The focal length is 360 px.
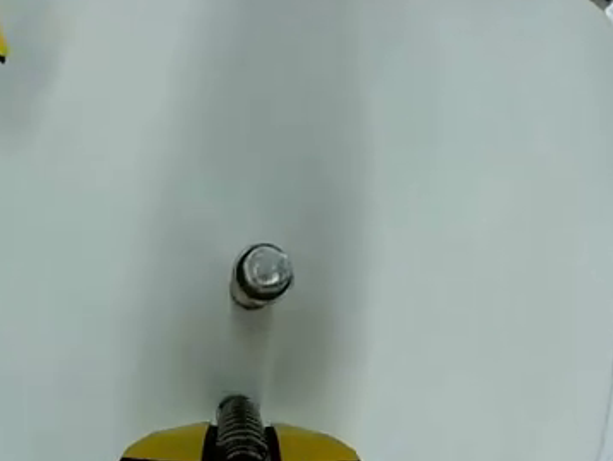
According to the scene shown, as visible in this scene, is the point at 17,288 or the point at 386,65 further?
the point at 386,65

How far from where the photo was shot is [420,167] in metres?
0.172

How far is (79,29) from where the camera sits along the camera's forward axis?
154 mm

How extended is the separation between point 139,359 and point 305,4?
0.207 meters

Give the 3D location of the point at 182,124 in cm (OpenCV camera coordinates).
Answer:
(-5.4, -4.9, 15.1)

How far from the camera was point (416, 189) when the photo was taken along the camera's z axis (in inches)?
6.64

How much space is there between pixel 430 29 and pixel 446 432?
23.2cm

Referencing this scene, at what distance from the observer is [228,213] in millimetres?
146

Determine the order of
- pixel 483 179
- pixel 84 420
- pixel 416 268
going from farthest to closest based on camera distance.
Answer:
pixel 483 179 → pixel 416 268 → pixel 84 420

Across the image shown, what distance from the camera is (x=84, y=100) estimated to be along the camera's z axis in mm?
144

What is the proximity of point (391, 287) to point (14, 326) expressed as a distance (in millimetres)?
166

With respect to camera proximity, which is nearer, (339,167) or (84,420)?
(84,420)

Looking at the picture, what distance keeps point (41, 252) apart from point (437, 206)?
0.598 ft

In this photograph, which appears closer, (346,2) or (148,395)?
(148,395)

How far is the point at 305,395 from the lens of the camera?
0.135 meters

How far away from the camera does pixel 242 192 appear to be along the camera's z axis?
0.149 meters

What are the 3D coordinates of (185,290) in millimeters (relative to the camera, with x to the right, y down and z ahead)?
(-47, 23, 135)

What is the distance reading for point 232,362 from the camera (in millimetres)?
132

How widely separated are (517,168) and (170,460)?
0.727 ft

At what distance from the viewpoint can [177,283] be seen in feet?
0.442

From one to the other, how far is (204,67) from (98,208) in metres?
0.085

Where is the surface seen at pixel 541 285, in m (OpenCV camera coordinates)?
(0.138, 0.026, 0.176)

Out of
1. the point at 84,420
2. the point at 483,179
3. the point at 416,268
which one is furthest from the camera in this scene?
the point at 483,179
